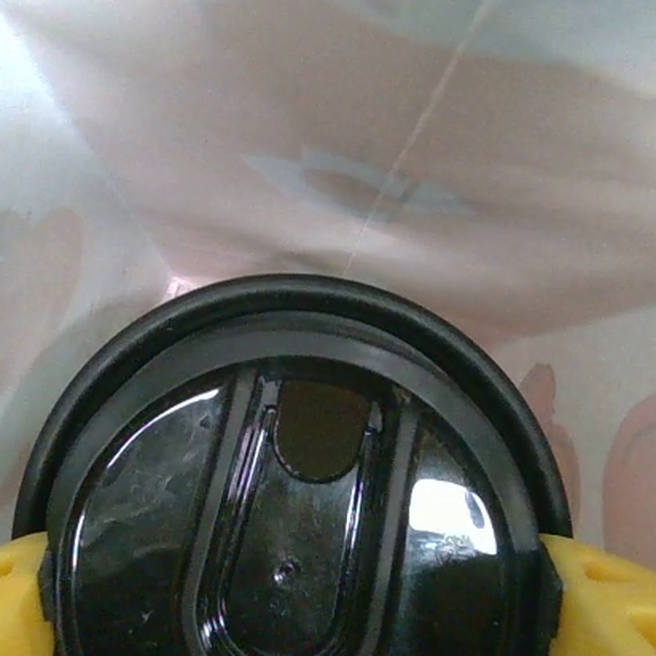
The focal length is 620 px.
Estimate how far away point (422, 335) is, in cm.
9.5
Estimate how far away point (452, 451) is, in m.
0.088
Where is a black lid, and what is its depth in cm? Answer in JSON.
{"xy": [293, 492], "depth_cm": 8.7}
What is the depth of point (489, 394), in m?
0.095
